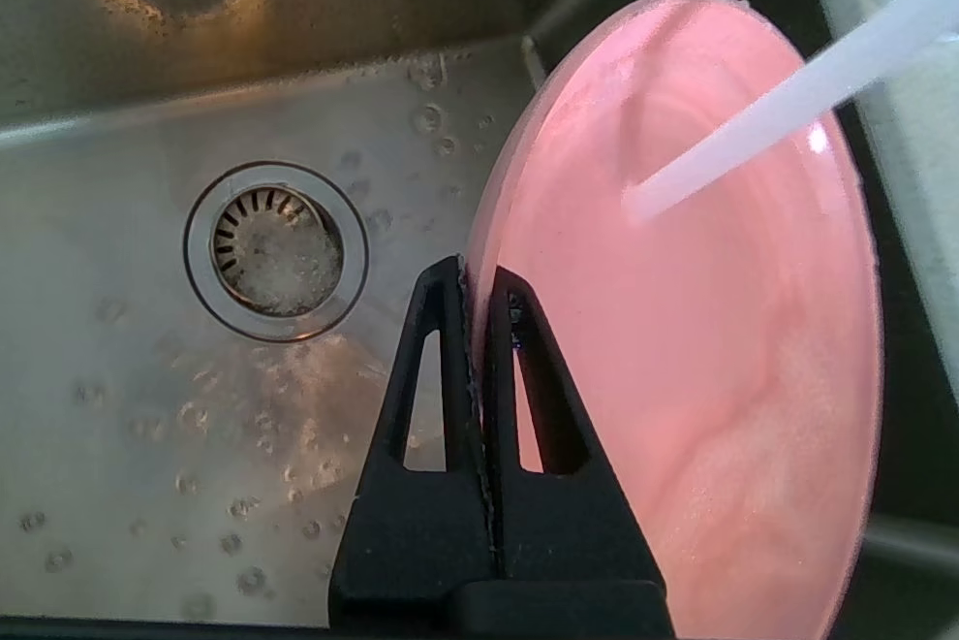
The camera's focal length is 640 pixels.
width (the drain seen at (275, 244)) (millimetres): 118
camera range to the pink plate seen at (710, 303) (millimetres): 208
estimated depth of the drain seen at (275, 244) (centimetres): 41.4
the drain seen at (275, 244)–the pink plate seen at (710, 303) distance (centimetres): 28.0
